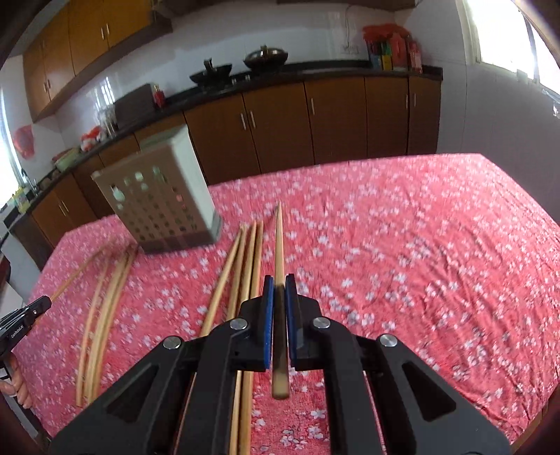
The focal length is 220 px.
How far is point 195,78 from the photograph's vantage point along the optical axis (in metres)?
1.15

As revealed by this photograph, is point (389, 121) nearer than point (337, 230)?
No

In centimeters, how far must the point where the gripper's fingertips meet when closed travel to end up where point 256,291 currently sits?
8.6

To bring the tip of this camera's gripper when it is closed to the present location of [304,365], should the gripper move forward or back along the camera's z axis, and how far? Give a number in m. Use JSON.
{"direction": "back", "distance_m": 0.063}

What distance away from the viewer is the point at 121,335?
7.07 inches

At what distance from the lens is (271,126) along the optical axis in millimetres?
1260

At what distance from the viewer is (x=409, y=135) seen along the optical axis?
136.7 centimetres

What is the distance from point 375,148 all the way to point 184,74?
5.463ft

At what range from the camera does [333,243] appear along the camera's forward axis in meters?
0.24

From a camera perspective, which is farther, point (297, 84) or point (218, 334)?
point (297, 84)

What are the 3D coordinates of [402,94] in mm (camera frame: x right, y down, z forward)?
(884, -958, 1149)

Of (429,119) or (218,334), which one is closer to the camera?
(218,334)

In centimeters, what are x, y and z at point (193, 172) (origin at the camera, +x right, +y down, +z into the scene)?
(-10.0, -6.4, 23.0)

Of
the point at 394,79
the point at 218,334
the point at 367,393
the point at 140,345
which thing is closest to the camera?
the point at 367,393

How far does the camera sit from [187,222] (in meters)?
0.25

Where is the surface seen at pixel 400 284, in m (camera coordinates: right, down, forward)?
(0.118, 0.055, 0.184)

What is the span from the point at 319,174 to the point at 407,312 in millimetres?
270

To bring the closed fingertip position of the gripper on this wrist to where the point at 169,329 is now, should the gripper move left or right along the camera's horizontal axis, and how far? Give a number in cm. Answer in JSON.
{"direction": "left", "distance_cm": 11.5}

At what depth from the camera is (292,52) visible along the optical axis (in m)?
1.35

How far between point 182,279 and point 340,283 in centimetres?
17.9

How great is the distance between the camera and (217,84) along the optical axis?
121.2 cm

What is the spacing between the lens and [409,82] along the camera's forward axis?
1.09 meters

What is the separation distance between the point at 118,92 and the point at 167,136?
204.7cm

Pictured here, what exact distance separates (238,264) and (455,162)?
0.48 meters

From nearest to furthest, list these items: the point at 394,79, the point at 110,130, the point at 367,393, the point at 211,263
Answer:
the point at 367,393
the point at 211,263
the point at 394,79
the point at 110,130

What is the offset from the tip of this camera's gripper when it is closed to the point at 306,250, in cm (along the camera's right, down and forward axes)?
(2.9, -1.1, 11.3)

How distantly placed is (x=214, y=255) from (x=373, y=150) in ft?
5.09
